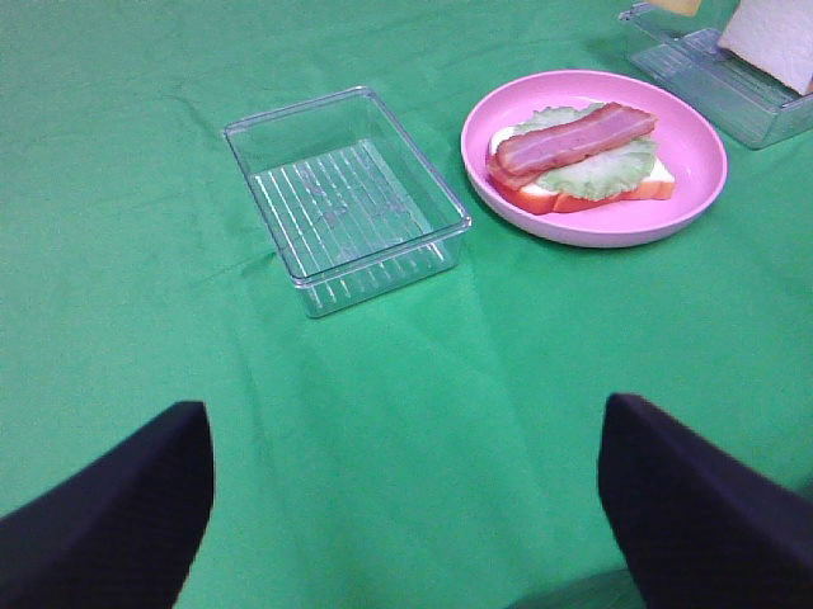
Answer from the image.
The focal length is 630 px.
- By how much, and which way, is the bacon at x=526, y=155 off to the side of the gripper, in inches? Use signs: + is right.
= 4.1
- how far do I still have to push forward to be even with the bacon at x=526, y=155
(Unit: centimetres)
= 40.0
